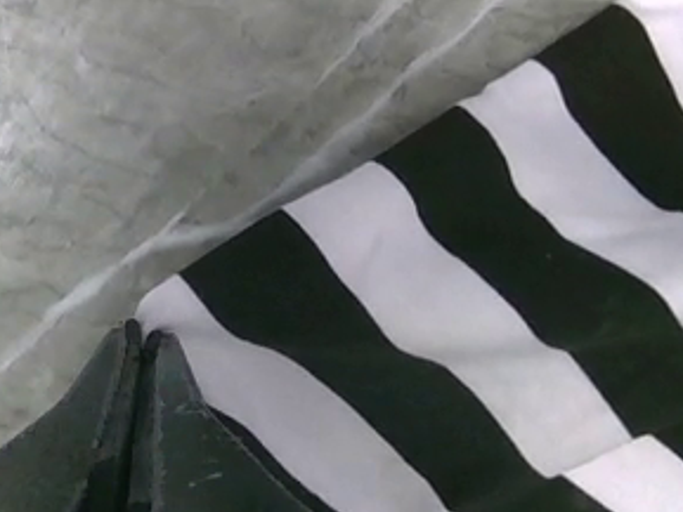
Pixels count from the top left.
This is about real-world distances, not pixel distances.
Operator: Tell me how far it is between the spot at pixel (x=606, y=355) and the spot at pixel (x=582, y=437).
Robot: 1.8 cm
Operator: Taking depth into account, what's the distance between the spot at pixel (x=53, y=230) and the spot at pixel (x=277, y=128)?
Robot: 4.7 cm
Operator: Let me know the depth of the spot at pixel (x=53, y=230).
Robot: 17.1 cm
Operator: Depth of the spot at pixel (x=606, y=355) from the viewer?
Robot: 18.8 cm
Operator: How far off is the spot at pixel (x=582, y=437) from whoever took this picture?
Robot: 19.3 cm
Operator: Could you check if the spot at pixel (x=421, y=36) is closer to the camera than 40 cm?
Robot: yes
